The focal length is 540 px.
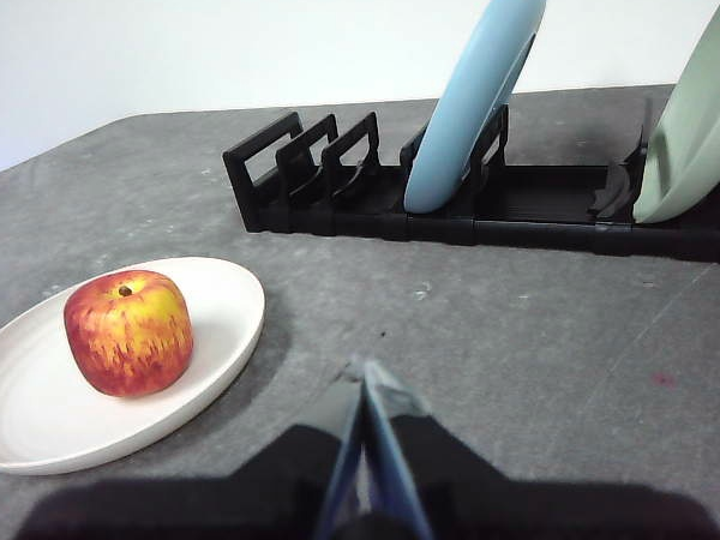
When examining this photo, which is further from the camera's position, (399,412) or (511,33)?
(511,33)

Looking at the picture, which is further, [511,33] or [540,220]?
[540,220]

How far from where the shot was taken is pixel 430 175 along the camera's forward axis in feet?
1.256

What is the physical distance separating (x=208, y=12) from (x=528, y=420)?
826 mm

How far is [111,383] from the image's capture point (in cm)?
31.6

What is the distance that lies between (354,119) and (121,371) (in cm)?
56.0

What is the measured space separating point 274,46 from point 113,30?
308mm

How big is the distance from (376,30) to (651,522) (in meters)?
0.812

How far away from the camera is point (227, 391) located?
1.089 feet

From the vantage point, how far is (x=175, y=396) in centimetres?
33.3

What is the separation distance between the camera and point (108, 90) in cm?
101.4

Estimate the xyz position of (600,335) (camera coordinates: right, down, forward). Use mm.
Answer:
(140, 38, 315)

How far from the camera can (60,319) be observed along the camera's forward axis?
1.350 feet

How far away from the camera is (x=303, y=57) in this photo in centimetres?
84.3

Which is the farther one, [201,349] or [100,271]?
[100,271]

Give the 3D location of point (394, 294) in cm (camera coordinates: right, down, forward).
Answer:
(2.5, 1.8, 38.8)

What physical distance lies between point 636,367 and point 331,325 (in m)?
0.186

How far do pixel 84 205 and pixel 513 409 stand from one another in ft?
1.917

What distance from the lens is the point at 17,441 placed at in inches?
12.53

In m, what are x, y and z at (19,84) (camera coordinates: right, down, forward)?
(-0.656, -0.358, 1.052)

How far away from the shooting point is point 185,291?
1.388ft

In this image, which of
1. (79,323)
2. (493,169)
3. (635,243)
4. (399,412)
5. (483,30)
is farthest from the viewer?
(493,169)

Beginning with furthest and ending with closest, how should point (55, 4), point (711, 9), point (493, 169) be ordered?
point (55, 4), point (711, 9), point (493, 169)
